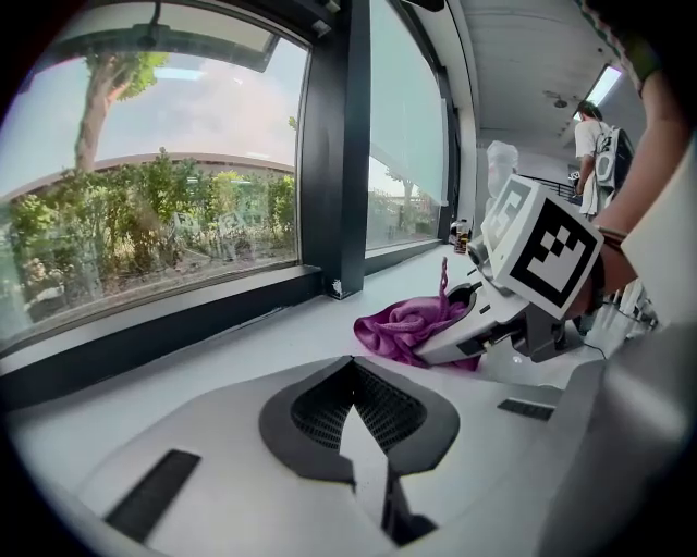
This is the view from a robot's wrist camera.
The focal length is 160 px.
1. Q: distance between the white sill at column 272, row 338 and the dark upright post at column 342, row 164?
27.1 cm
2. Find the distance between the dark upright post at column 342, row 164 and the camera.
22.8 cm
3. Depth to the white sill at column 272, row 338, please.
19.1 cm
